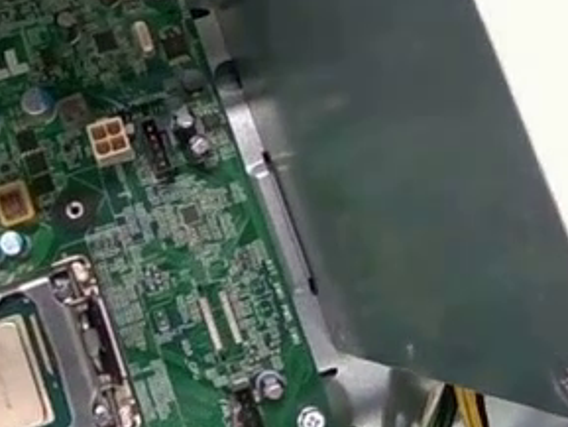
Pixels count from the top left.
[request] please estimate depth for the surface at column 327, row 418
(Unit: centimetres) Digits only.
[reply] 21.9
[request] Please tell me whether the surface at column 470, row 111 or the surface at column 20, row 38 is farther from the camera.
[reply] surface at column 20, row 38
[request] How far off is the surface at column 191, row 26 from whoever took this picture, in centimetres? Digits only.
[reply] 22.7
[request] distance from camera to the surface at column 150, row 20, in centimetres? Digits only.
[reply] 22.5
